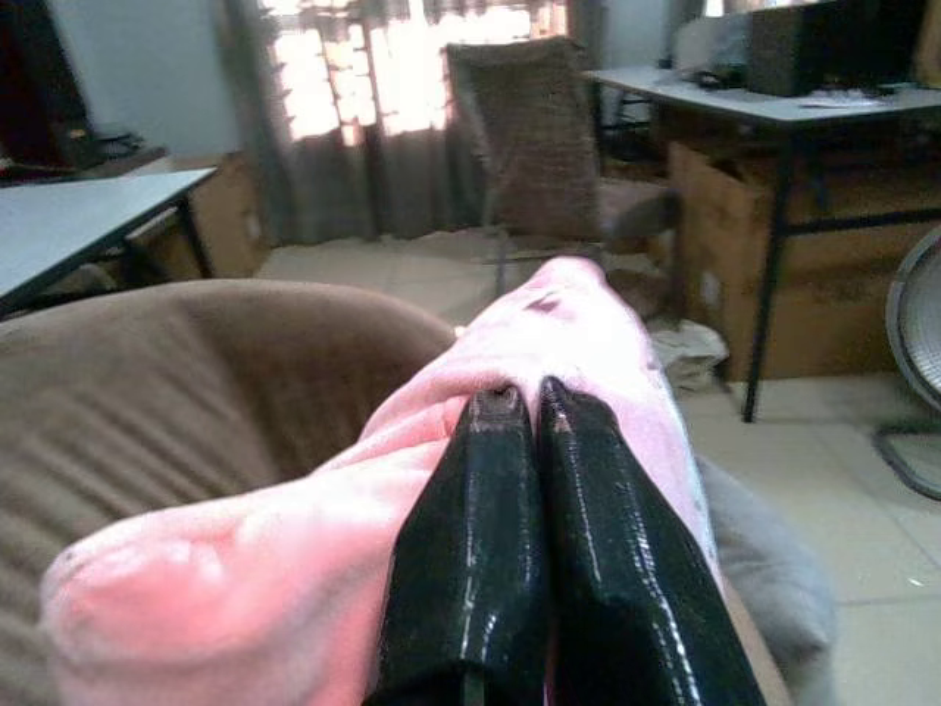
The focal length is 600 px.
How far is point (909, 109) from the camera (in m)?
1.046
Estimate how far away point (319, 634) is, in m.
0.087
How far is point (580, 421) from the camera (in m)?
0.083
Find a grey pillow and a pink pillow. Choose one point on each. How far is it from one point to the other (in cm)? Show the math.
Grey pillow: at (780, 577), depth ≈ 63.2 cm
Pink pillow: at (243, 599), depth ≈ 9.0 cm
Gap across the image ≈ 40.9 cm
Depth gap = 63.2 - 9.0 = 54.2 cm
Total distance = √(gap across the image² + depth gap²) = √(40.9² + 54.2²) = 67.9 cm
